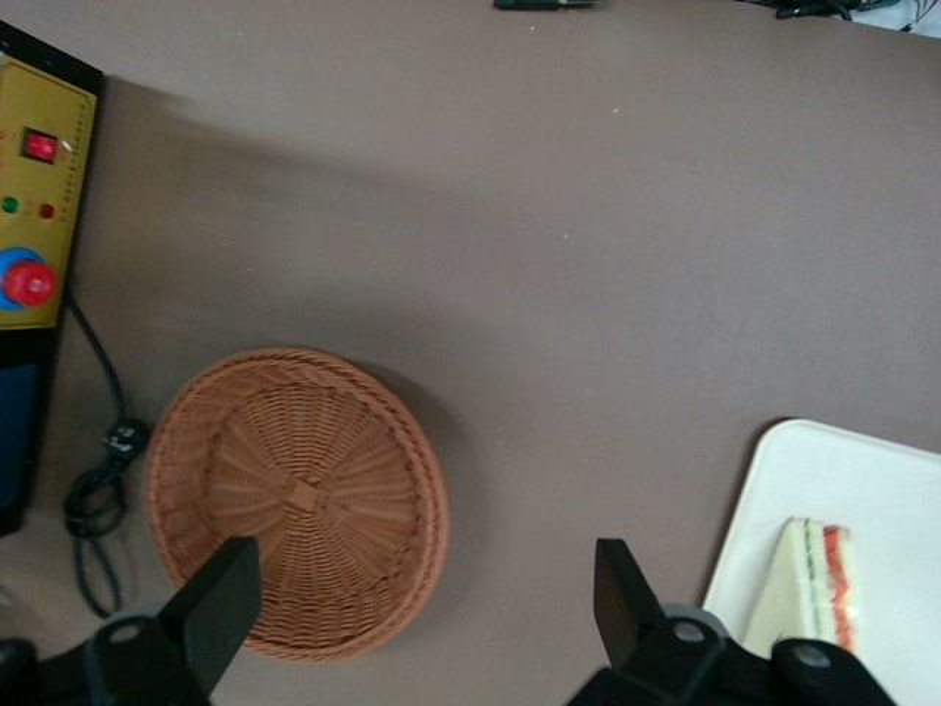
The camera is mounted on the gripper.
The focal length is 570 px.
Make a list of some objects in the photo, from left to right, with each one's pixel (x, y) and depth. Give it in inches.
yellow control box: [46, 122], 19.5 in
black coiled cable: [96, 502], 23.7 in
black plastic object: [127, 439], 22.1 in
brown wicker basket: [302, 452], 21.4 in
white tray: [888, 494], 19.0 in

